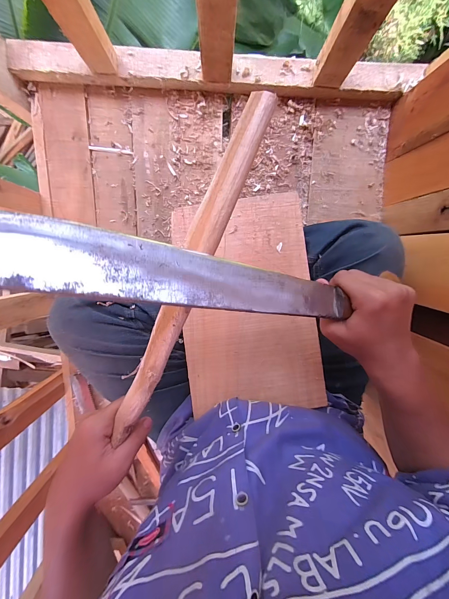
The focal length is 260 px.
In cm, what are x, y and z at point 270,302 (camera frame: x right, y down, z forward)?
(3.9, 0.2, 22.3)

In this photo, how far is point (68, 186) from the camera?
21.24 inches

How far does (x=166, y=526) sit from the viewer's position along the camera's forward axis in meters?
0.250

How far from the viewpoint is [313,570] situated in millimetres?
183

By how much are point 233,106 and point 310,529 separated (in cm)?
64.7

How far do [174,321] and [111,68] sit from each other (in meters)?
0.506

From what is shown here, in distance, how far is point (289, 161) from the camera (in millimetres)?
546

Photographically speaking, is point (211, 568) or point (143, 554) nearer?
point (211, 568)

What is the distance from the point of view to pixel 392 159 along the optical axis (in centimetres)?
52.0

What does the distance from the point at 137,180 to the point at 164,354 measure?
1.449 feet

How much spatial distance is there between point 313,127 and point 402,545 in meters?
0.622

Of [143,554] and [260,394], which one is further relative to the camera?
[260,394]

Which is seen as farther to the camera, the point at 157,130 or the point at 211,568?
the point at 157,130

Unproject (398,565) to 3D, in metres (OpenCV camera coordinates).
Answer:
(0.116, 0.177, 0.176)

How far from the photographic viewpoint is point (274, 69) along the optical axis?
0.481 metres

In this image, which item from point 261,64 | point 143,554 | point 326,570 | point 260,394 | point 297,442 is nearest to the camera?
point 326,570

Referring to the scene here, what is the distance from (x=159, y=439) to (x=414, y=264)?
1.713ft

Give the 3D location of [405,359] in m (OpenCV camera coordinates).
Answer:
(0.187, 0.062, 0.273)

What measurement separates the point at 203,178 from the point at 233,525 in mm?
547

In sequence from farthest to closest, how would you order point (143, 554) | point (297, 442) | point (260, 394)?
point (260, 394)
point (297, 442)
point (143, 554)

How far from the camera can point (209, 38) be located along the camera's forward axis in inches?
15.32

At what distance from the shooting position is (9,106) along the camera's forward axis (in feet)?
1.630

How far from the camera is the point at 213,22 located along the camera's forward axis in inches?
14.15
